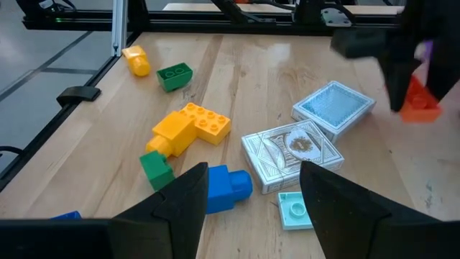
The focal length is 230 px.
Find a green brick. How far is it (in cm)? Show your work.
Pixel: (157, 168)
Edges: (146, 175), (168, 164)
Size in pixels = sqrt((168 - 146)^2 + (175 - 164)^2) = 25 px
Physical size: about 2.2 cm
Distance = focal length * physical size / size in pixels = 230 * 2.2 / 25 = 20.2 cm
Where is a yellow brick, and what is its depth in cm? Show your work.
Pixel: (213, 124)
Edges: (181, 114), (227, 133)
Size in pixels = sqrt((227 - 181)^2 + (133 - 114)^2) = 50 px
Physical size: about 6.2 cm
Distance = focal length * physical size / size in pixels = 230 * 6.2 / 50 = 28.5 cm
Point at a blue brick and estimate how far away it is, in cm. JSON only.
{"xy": [231, 184], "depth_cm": 20.9}
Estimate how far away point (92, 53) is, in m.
2.081
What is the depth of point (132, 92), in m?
0.357
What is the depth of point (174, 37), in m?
0.489
